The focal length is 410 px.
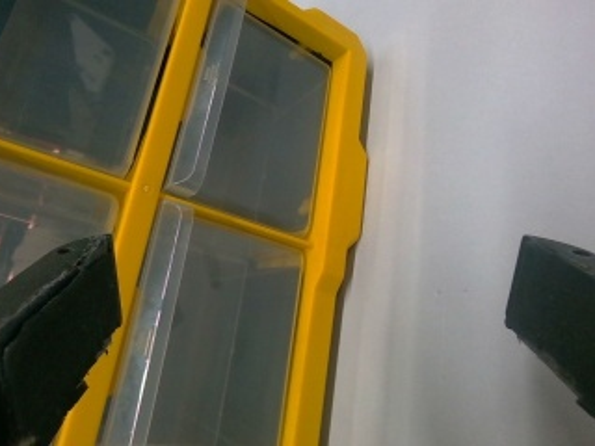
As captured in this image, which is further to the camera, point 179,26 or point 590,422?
point 179,26

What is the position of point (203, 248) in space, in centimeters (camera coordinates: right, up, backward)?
(-4.3, -1.1, -18.3)

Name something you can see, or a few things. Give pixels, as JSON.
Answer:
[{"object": "clear drawer", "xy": [227, 335]}]

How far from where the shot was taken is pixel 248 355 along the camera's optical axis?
0.19 m

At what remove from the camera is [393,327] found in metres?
0.19

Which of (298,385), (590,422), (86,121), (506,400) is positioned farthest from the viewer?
(298,385)

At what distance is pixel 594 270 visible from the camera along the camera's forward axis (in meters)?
0.07

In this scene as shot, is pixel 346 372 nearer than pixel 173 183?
No

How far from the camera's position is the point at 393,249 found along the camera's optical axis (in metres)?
0.20

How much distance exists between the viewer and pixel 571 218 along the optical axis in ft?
0.47

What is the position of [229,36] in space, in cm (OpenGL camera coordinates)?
(-3.4, 9.4, -20.0)

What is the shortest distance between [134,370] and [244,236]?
0.08m

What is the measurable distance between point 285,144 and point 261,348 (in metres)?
0.11

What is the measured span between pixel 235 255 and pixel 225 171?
0.04 m

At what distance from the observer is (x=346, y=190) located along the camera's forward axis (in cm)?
22.6

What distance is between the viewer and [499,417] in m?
0.14

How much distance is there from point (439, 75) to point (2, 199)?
20.9 centimetres

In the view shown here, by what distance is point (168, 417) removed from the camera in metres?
0.16
